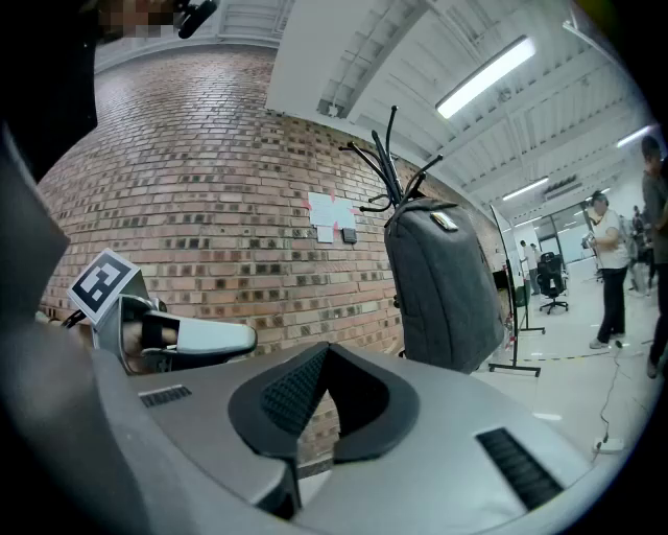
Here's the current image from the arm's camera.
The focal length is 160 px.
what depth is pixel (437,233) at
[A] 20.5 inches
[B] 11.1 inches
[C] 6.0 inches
[B]
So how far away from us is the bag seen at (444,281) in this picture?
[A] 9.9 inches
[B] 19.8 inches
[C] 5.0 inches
[A]
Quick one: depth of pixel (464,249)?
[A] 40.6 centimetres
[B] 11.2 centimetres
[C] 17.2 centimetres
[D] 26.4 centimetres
[D]
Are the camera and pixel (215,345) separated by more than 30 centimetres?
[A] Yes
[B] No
[B]
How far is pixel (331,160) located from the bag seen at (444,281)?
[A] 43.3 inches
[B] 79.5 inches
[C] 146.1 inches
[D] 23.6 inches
[A]
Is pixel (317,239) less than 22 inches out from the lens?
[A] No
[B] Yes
[A]
